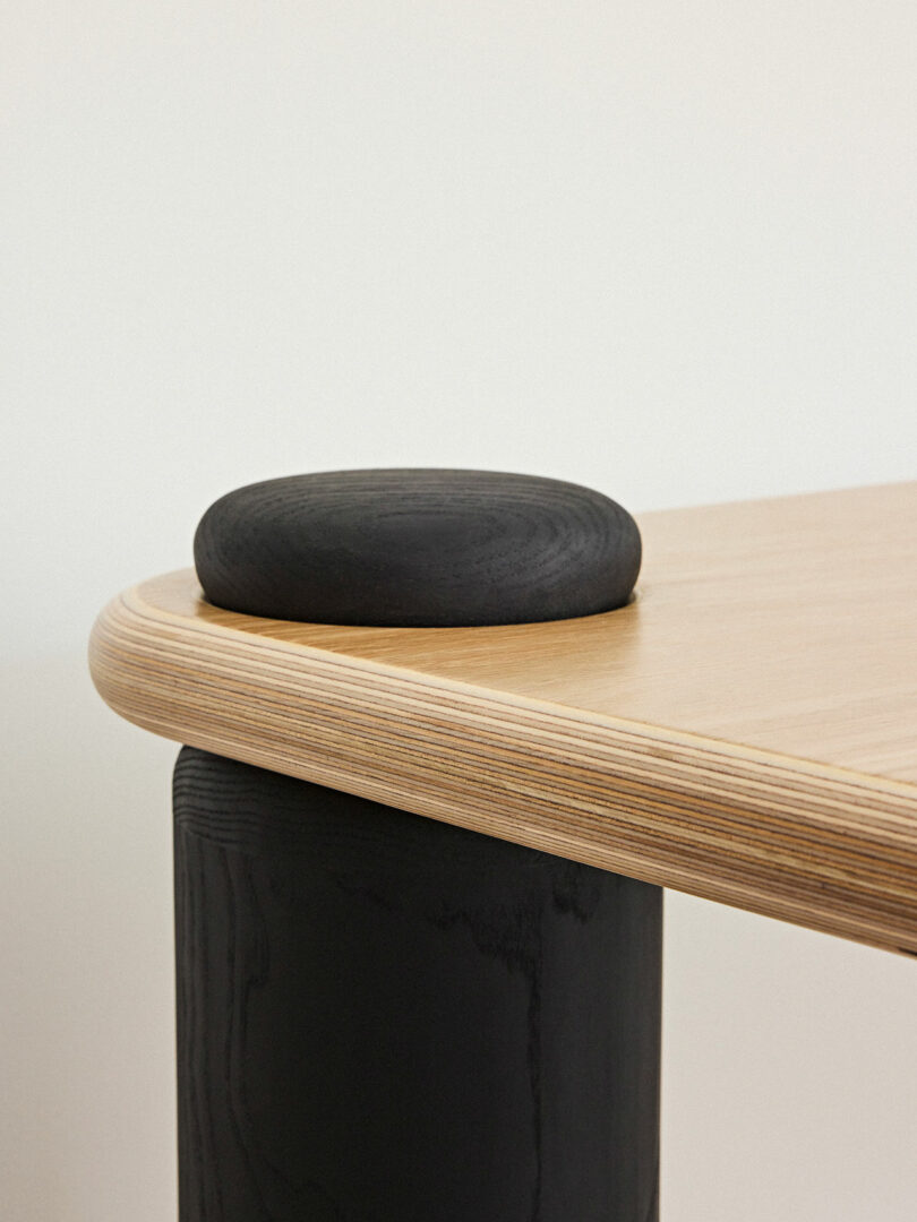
1. What's the end-to-end length of the black wooden disc? Reply in plain English.
The length of the black wooden disc is about 13.0 cm.
2. what is distance of the black wooden disc to the camera
Reply in plain English.
From the lens, the black wooden disc is about 66.6 cm away.
